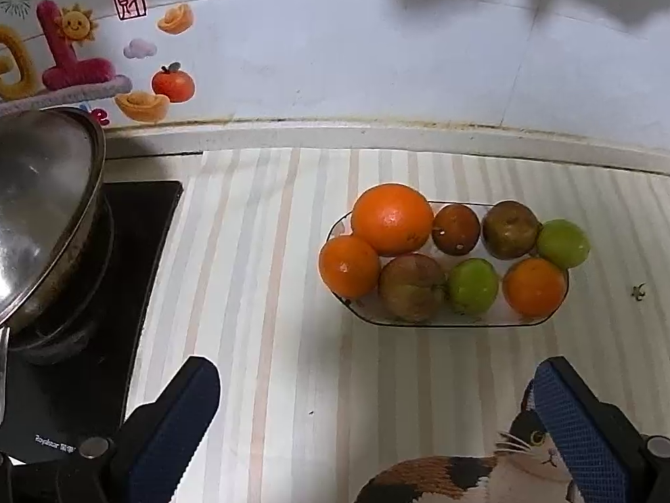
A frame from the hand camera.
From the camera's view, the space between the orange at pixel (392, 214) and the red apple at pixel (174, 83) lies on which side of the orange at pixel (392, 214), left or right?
Left
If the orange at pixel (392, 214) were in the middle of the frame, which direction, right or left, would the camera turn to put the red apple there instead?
Left
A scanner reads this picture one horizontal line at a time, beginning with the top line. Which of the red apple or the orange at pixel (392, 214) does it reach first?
The red apple
